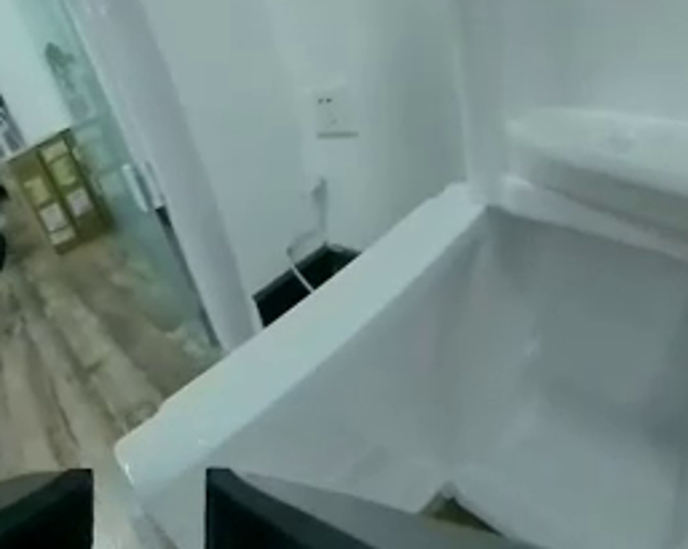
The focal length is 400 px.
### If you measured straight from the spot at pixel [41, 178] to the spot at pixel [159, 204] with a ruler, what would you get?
about 112 cm

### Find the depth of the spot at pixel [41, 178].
about 127 cm

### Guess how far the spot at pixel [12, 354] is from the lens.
about 89 cm

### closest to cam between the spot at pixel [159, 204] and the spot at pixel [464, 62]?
the spot at pixel [464, 62]

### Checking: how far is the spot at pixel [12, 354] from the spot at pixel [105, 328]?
about 34 cm

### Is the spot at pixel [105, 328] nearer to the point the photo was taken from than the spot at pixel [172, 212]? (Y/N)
N

